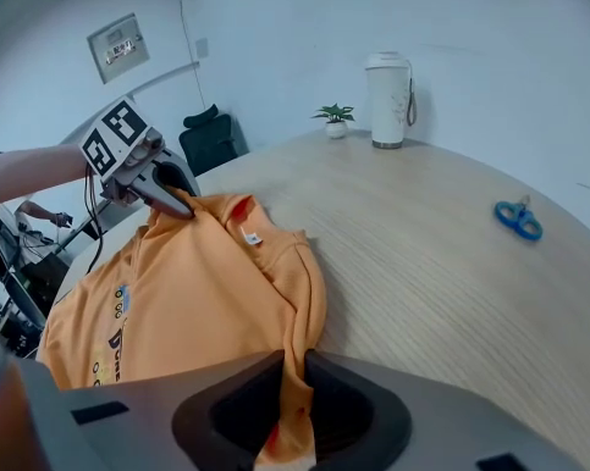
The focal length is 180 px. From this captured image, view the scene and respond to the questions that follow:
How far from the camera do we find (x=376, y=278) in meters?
0.147

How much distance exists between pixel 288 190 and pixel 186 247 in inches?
6.88

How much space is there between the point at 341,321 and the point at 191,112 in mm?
2109

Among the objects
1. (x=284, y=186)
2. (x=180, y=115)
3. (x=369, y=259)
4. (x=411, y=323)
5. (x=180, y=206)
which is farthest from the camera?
(x=180, y=115)

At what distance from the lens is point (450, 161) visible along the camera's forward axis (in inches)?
11.38

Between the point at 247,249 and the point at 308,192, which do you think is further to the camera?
the point at 308,192

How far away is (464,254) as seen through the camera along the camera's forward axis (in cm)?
14.2

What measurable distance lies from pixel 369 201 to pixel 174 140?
6.637ft

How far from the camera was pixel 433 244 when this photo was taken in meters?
0.161

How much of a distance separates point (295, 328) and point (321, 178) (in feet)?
0.843

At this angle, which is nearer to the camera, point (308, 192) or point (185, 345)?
point (185, 345)

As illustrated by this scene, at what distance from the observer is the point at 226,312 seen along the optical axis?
13.2cm

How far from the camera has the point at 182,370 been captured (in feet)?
0.350

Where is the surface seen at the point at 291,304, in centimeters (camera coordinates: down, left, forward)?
(5.0, 0.3, 12.9)

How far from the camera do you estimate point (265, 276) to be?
5.90 inches

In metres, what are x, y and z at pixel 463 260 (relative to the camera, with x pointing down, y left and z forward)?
(0.019, -0.159, 0.138)

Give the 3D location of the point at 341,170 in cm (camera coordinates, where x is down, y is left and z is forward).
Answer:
(-11.8, -8.2, 32.2)

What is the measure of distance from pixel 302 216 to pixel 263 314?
140 mm

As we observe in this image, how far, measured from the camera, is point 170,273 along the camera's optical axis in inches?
6.87

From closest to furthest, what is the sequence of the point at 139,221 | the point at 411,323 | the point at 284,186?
1. the point at 411,323
2. the point at 284,186
3. the point at 139,221

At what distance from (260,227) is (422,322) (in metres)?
0.188

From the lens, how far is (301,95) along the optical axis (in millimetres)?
675

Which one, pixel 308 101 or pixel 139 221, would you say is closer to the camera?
pixel 139 221
